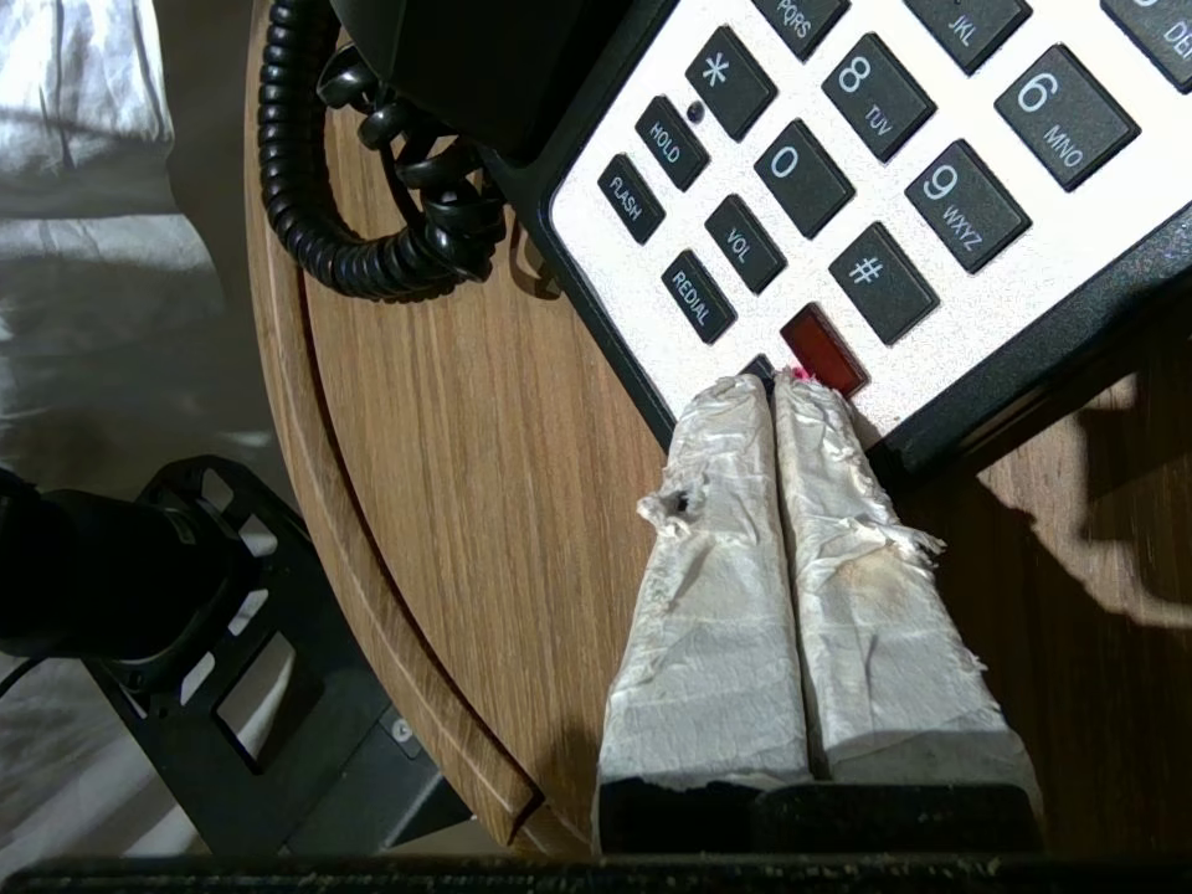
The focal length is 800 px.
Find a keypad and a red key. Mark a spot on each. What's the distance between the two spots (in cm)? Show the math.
Keypad: pixel (857, 149), depth ≈ 11.3 cm
Red key: pixel (822, 348), depth ≈ 12.3 cm
Difference in the image plane ≈ 2.7 cm
Depth difference = 12.3 - 11.3 = 1.0 cm
Straight-line distance = √(difference in the image plane² + depth difference²) = √(2.7² + 1.0²) = 2.9 cm
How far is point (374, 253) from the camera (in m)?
0.21
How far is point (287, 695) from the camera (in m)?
0.44
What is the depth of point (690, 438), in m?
0.11
